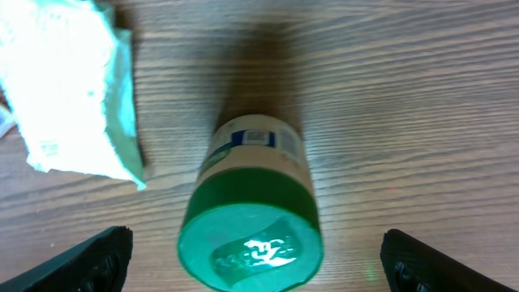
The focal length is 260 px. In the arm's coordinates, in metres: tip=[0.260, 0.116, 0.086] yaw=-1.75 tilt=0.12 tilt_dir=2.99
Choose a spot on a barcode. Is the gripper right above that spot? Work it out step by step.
Barcode: at (255, 136)
Where the gripper would land: (256, 220)
Offset right in the image ≈ -0.002 m
Offset up in the image ≈ 0.010 m
Image right, in the arm's axes = (cos(yaw), sin(yaw)) = (cos(-1.75), sin(-1.75)) = (-0.178, -0.984)
Image up, in the arm's axes = (-sin(yaw), cos(yaw)) = (0.984, -0.178)
Move = offset right × image right + offset up × image up = -0.002 × (-0.178, -0.984) + 0.010 × (0.984, -0.178) = (0.010, 0.000) m
New position = tip + move = (0.260, 0.116) + (0.010, 0.000) = (0.270, 0.116) m
Distance to move = √(0.010² + 0.000²) = 0.010 m
Lined up (within 0.02 m)? 0.010 < 0.02, so yes
